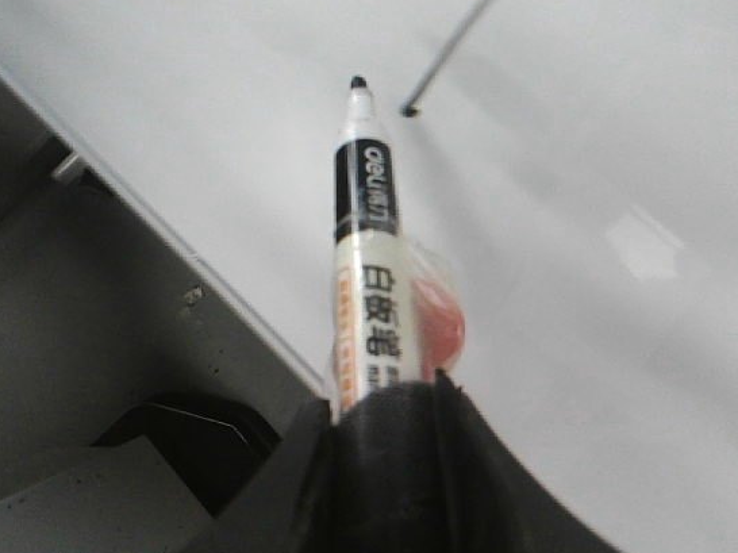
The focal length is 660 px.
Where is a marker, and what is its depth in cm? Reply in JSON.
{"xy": [376, 325], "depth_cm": 12.0}
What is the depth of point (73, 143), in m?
0.441
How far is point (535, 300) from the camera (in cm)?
24.3
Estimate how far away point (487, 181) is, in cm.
24.4
